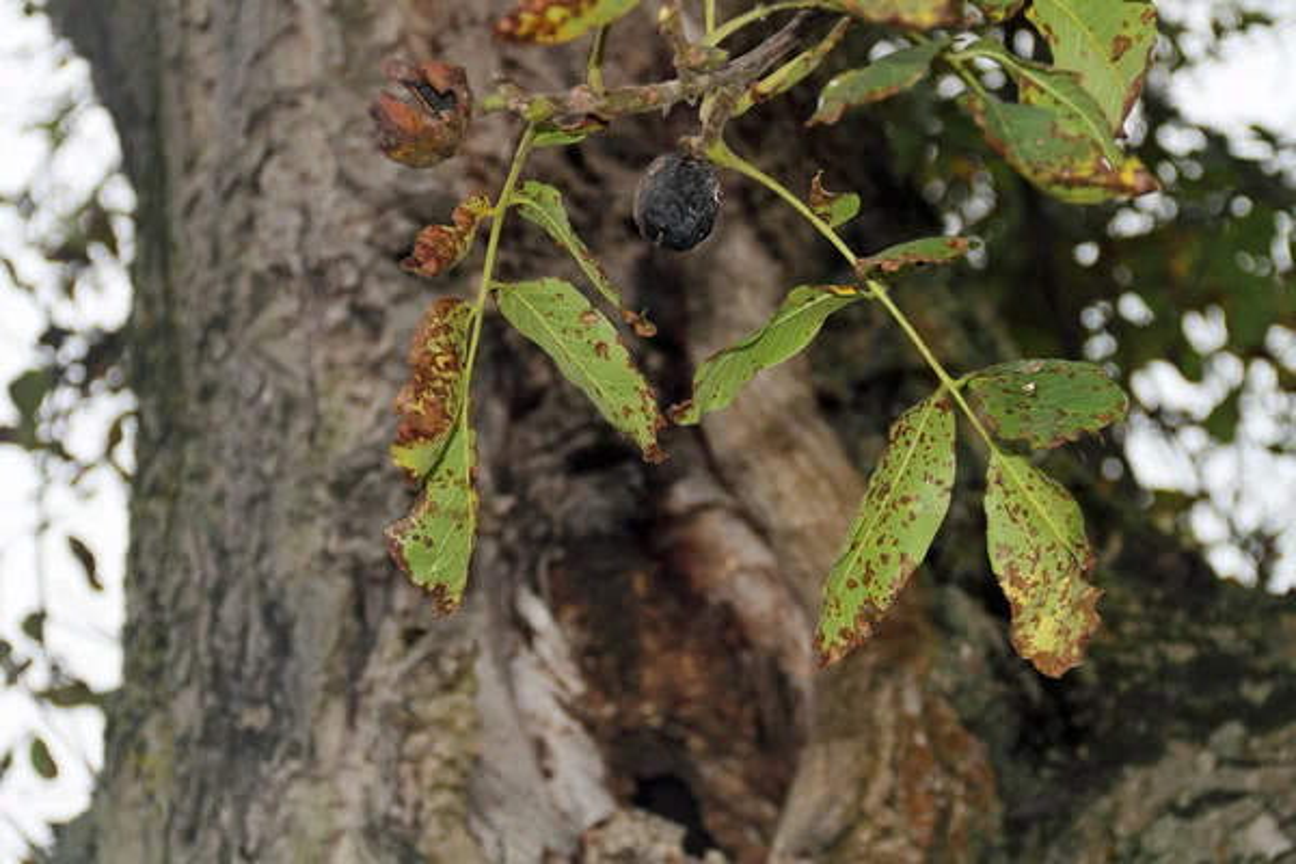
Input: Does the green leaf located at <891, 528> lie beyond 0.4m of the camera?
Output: Yes.
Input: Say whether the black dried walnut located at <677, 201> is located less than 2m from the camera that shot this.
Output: Yes.
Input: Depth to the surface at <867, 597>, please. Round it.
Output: ~0.86m.
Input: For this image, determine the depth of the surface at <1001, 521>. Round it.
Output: ~0.87m.
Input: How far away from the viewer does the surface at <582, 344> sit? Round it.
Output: ~0.86m.
